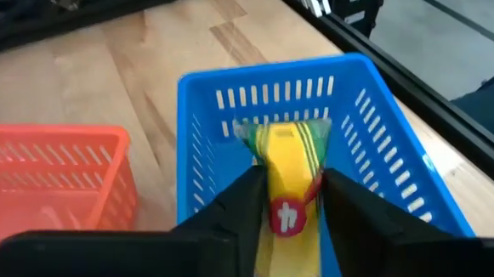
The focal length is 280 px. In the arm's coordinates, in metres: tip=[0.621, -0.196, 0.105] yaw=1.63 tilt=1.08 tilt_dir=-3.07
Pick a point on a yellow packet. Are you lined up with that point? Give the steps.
Yellow packet: at (287, 158)
Where the gripper would land if it went straight down: (290, 177)
Error right in the image ≈ -0.002 m
Error up in the image ≈ -0.003 m
Image right, in the arm's axes = (cos(yaw), sin(yaw)) = (cos(1.63), sin(1.63)) = (-0.059, 0.998)
Image up, in the arm's axes = (-sin(yaw), cos(yaw)) = (-0.998, -0.059)
Move = error right × image right + error up × image up = -0.002 × (-0.059, 0.998) + (-0.003) × (-0.998, -0.059) = (0.003, -0.002) m
Target = tip + move = (0.621, -0.196) + (0.003, -0.002) = (0.624, -0.198) m
Distance to move = √(0.003² + (-0.002)²) = 0.004 m
Lined up (within 0.02 m)? 0.004 < 0.02, so yes
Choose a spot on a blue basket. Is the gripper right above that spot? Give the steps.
Blue basket: at (390, 178)
Where the gripper would land if it went straight down: (290, 177)
Error right in the image ≈ 0.054 m
Error up in the image ≈ 0.018 m
Image right, in the arm's axes = (cos(yaw), sin(yaw)) = (cos(1.63), sin(1.63)) = (-0.059, 0.998)
Image up, in the arm's axes = (-sin(yaw), cos(yaw)) = (-0.998, -0.059)
Move = error right × image right + error up × image up = 0.054 × (-0.059, 0.998) + 0.018 × (-0.998, -0.059) = (-0.021, 0.053) m
Target = tip + move = (0.621, -0.196) + (-0.021, 0.053) = (0.600, -0.143) m
Distance to move = √((-0.021)² + 0.053²) = 0.057 m
Lined up (within 0.02 m)? 0.057 ≥ 0.02, so no
